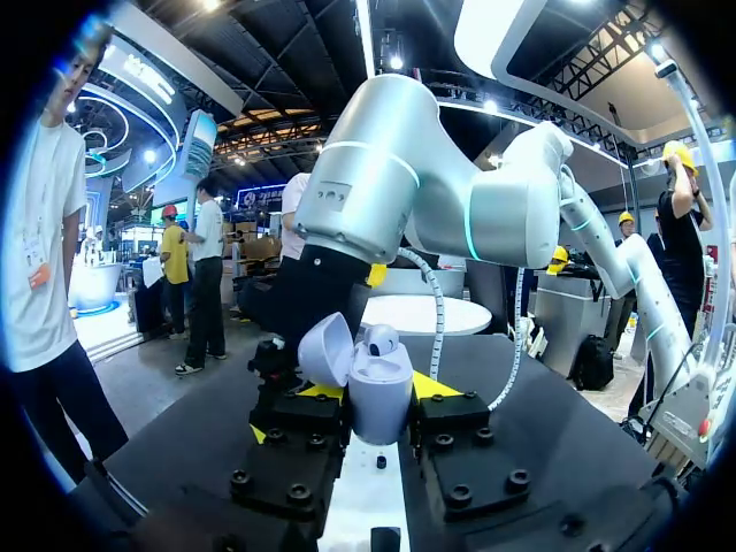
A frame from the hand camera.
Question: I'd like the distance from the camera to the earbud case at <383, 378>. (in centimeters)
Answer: 8.5 cm

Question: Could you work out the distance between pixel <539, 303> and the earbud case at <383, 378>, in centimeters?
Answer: 228.4 cm

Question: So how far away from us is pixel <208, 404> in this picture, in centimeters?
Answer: 26.4 cm

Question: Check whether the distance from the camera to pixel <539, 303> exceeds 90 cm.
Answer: yes

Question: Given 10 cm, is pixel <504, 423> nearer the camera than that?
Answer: no

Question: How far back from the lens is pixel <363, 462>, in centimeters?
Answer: 20.4 cm

